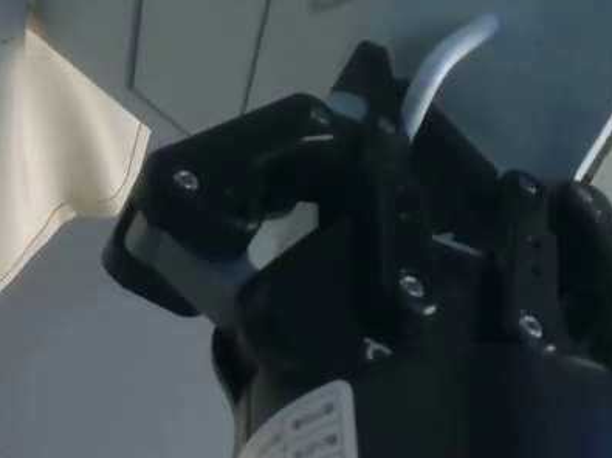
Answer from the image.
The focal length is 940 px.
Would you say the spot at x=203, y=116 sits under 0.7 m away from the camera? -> yes
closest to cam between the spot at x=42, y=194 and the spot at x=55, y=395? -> the spot at x=42, y=194
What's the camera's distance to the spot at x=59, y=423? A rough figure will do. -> about 1.3 m
